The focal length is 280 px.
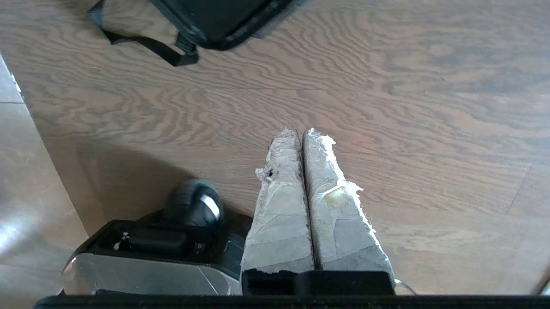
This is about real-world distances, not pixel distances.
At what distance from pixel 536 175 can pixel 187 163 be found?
703 millimetres

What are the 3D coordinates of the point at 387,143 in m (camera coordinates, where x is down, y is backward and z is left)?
(-0.029, -0.535, -0.215)

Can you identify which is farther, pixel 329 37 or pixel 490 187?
pixel 490 187

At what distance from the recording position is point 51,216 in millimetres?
807

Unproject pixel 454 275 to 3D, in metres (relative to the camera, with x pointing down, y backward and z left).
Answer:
(0.287, -0.678, -0.438)

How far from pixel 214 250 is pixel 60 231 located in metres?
0.679

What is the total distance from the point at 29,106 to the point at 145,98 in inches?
11.64

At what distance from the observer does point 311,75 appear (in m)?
0.495

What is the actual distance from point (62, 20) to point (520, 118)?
33.28 inches

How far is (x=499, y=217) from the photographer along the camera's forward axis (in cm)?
57.8

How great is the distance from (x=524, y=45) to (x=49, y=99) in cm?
90.2

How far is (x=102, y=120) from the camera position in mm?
613

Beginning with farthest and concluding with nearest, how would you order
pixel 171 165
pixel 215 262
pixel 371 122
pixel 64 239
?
1. pixel 64 239
2. pixel 171 165
3. pixel 371 122
4. pixel 215 262

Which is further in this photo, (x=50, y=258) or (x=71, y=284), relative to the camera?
(x=50, y=258)

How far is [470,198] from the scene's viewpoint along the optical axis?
56.5 centimetres

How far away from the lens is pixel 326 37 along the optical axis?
0.462 m

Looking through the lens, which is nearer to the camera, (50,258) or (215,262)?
(215,262)

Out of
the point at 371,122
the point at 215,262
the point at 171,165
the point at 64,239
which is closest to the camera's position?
the point at 215,262

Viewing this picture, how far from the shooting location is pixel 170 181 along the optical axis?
2.195 feet

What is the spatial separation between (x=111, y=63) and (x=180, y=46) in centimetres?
24.9

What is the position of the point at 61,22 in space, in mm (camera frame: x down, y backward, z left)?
(-259, -520, 405)

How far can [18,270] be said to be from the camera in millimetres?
986

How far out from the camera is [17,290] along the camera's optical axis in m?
1.069
